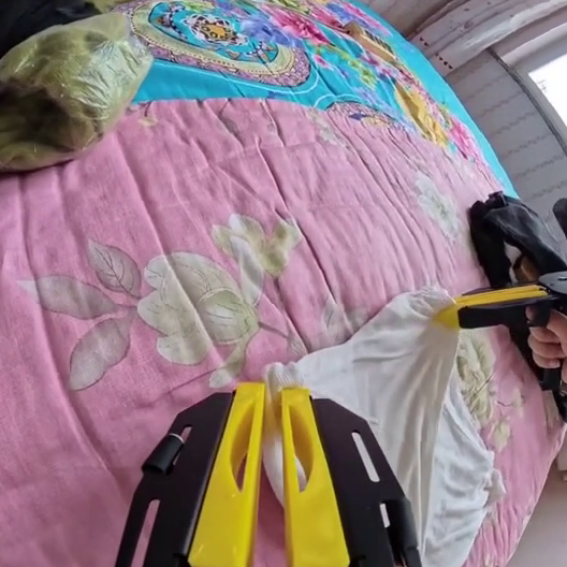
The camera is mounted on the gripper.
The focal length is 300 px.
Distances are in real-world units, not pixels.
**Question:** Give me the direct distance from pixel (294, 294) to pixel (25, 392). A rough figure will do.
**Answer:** ~220 mm

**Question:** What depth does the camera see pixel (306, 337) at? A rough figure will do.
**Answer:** ~261 mm

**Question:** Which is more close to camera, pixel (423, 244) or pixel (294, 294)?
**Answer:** pixel (294, 294)

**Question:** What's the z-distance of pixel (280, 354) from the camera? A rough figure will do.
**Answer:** ~239 mm

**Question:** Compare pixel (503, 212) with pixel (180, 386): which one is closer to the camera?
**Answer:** pixel (180, 386)

